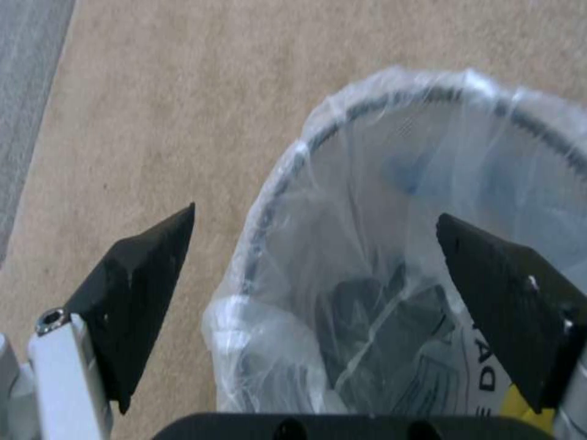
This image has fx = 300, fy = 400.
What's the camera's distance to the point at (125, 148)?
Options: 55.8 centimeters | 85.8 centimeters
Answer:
55.8 centimeters
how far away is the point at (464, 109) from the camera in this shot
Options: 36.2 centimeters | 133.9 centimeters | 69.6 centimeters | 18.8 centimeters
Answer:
18.8 centimeters
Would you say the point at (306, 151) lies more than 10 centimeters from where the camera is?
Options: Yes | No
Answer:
Yes
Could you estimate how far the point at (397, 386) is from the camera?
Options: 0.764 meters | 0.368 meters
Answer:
0.368 meters
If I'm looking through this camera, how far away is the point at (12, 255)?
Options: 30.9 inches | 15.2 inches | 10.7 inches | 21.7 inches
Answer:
21.7 inches
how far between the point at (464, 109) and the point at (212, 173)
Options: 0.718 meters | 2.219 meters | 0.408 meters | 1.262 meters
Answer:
0.408 meters
